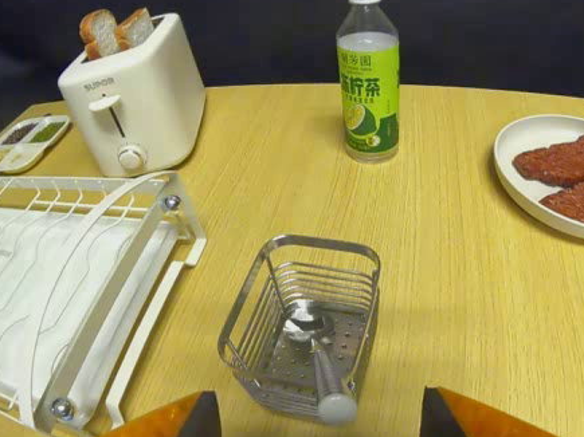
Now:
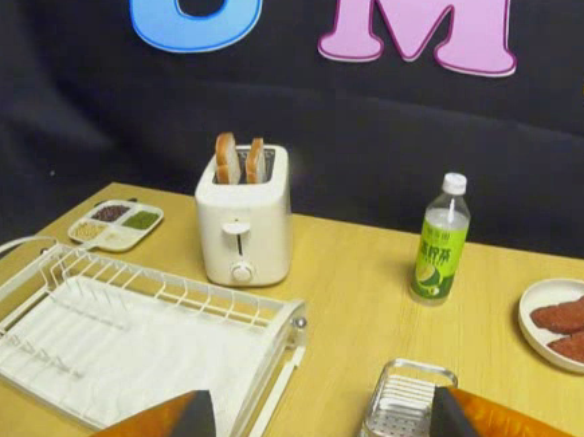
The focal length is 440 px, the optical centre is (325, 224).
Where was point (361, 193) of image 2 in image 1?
[285, 51]
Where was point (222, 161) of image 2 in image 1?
[90, 38]
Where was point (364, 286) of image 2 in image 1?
[288, 151]
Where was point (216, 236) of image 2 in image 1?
[89, 120]
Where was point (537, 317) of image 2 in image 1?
[522, 164]
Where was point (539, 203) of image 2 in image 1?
[508, 42]
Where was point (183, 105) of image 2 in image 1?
[75, 6]
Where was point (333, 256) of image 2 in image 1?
[252, 125]
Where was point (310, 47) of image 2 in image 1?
out of view
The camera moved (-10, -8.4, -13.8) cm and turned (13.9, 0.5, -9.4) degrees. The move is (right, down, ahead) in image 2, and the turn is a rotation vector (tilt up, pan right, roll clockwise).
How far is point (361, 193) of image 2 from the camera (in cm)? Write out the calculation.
Same point in image 1: (285, 51)
Lens distortion: too large to triangulate
Estimated depth: about 88.8 cm
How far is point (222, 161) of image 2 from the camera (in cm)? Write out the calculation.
Same point in image 1: (90, 38)
Lens distortion: too large to triangulate
Estimated depth: about 62.0 cm
